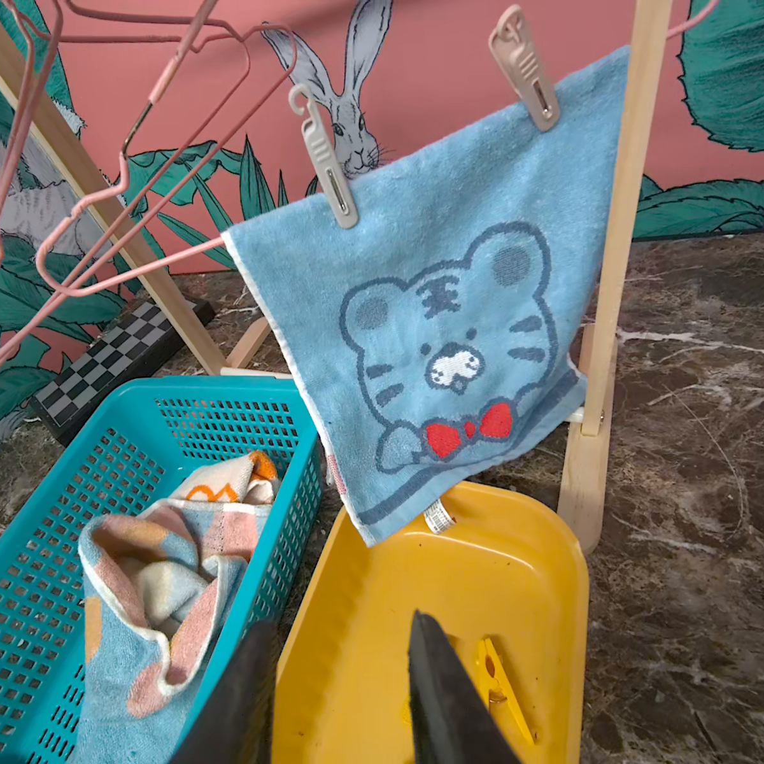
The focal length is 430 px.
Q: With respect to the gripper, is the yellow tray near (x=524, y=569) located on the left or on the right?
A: right
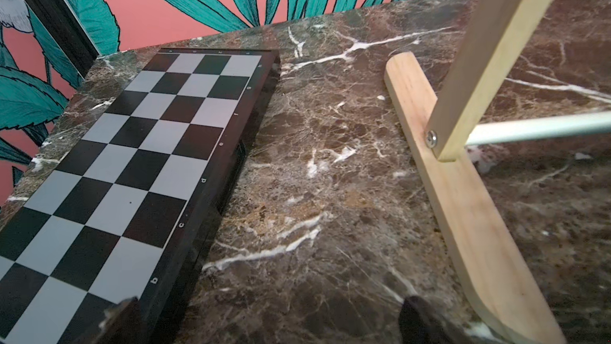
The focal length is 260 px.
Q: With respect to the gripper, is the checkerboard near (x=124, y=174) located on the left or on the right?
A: left
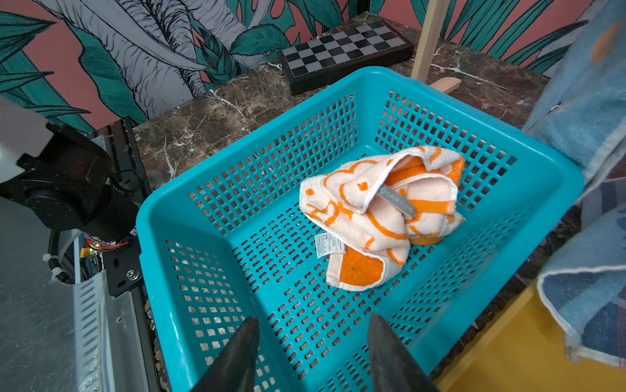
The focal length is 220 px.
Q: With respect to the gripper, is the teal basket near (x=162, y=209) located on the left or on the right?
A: left
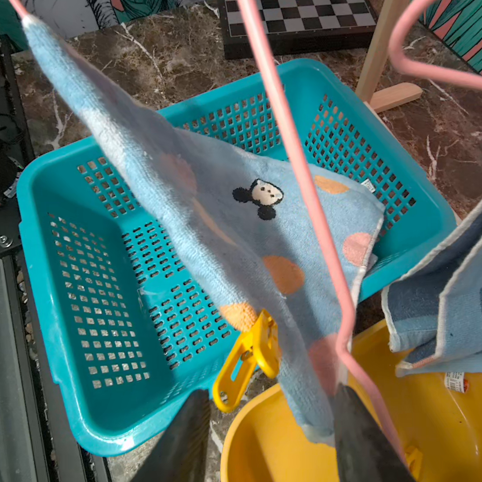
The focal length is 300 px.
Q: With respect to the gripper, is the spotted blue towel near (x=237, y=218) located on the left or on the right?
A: left
